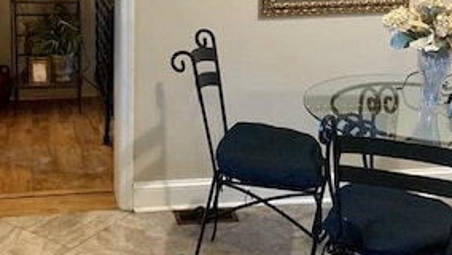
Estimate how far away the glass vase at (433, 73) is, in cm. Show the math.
Opposite edges: (434, 49), (434, 106)
Real size: about 20.3 cm
Apparent size = 106 - 49 = 57 px
Focal length: about 750 px
Depth = focal length * real size / apparent size = 750 * 20.3 / 57 = 267.1 cm
